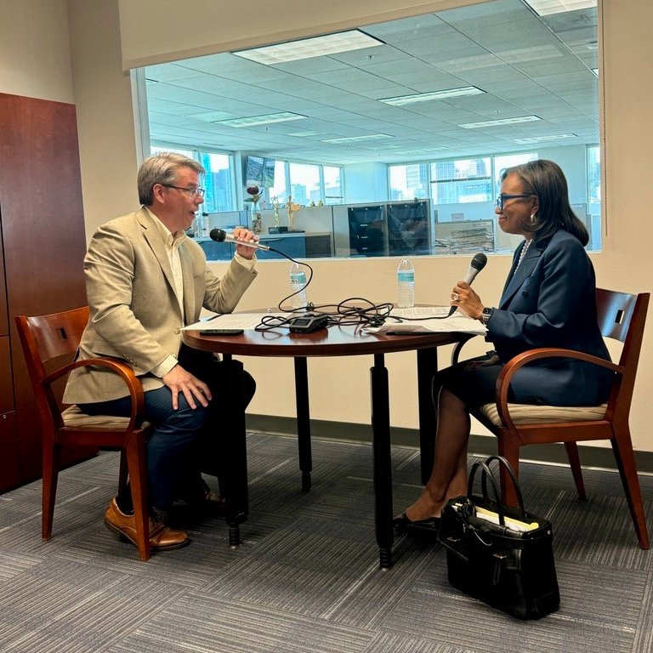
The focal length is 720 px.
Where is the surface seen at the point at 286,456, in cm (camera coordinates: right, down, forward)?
(-20, 65, 358)

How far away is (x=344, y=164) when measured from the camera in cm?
734

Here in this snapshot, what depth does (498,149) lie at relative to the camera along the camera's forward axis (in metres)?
6.34

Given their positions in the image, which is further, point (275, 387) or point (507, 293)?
point (275, 387)

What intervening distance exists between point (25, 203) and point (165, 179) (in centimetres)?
102

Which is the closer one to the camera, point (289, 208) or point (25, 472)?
point (25, 472)

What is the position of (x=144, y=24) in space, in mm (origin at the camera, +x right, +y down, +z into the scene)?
(-964, -1597, 3789)

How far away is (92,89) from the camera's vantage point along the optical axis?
397 cm

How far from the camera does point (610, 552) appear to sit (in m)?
2.34

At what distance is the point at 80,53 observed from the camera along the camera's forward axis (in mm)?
3939

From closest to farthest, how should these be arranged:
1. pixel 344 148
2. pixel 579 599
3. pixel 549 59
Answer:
pixel 579 599, pixel 549 59, pixel 344 148

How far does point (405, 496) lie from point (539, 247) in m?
1.19

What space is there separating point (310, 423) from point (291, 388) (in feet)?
0.72

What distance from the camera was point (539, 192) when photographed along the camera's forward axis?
239 cm

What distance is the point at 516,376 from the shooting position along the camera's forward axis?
7.55 feet

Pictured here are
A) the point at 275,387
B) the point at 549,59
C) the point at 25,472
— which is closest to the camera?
the point at 25,472

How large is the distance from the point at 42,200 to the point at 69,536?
63.4 inches

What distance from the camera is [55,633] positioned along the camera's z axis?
6.48 feet

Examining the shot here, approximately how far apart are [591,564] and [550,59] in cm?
450

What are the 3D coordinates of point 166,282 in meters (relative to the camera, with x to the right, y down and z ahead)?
(-0.60, -0.16, 2.67)

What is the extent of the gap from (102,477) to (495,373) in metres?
1.96

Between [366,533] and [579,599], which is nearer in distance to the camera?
[579,599]

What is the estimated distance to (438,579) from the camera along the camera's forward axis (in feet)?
7.23
